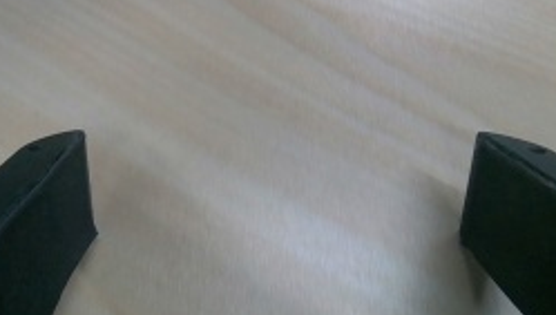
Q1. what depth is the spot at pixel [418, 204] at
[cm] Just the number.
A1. 10.9

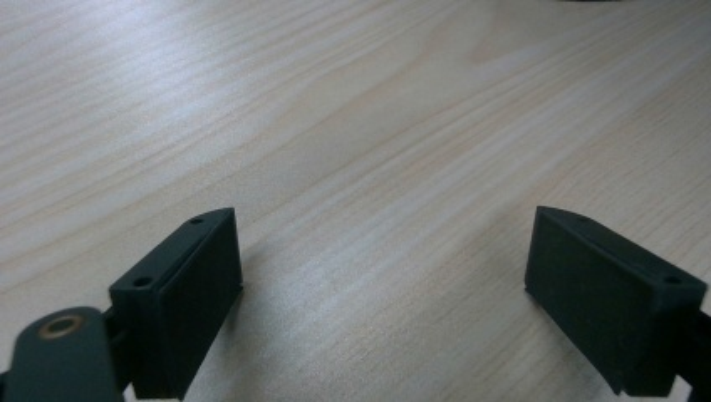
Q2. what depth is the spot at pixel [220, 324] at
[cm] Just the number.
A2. 8.1

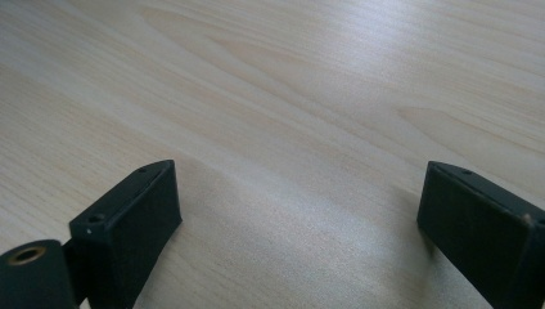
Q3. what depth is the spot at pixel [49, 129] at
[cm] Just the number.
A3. 11.9

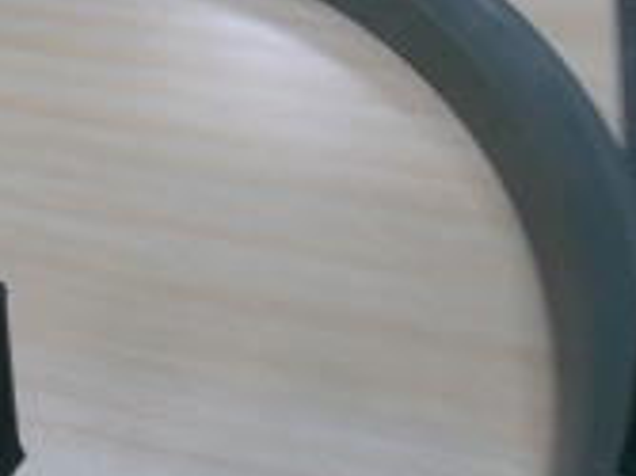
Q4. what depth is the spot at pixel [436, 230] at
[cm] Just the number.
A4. 17.1

